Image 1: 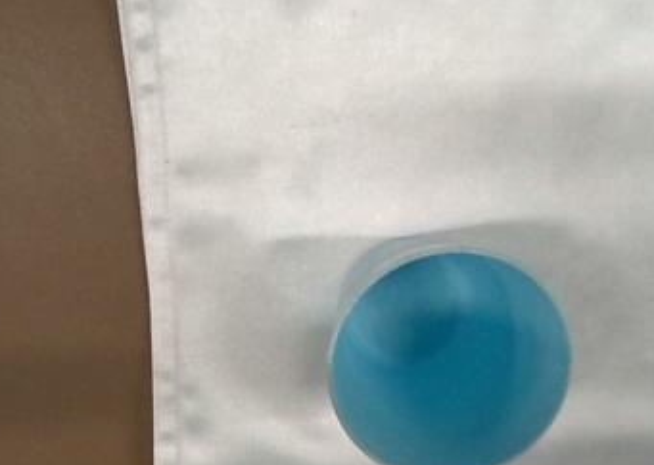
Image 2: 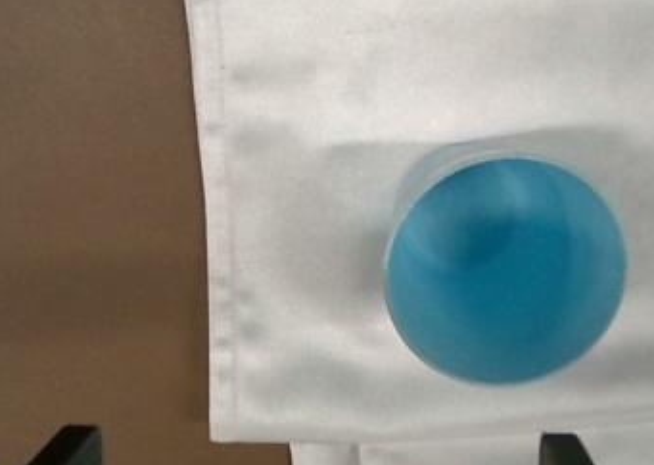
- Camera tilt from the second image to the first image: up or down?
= up
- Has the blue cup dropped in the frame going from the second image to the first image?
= yes
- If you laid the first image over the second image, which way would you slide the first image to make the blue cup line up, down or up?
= up
